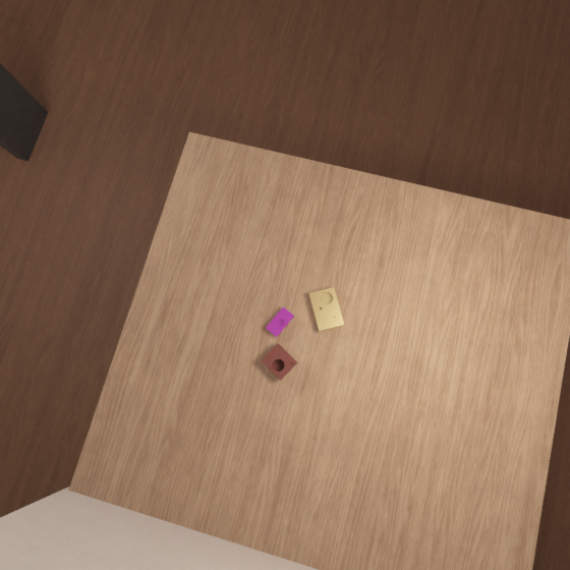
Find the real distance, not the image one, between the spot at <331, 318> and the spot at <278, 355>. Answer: 0.156 m.
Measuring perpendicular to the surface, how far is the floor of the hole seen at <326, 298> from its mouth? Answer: 0.009 m.
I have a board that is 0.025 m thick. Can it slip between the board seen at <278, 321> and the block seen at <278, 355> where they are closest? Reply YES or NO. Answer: NO.
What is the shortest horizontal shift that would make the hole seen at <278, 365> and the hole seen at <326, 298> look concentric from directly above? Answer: 0.198 m.
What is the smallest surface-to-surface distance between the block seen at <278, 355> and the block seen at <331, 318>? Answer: 0.089 m.
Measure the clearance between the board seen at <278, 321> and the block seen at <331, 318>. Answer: 0.049 m.
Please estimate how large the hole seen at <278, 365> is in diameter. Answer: 0.029 m.
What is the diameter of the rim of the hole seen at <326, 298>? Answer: 0.032 m.
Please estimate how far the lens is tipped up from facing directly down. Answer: 12°.
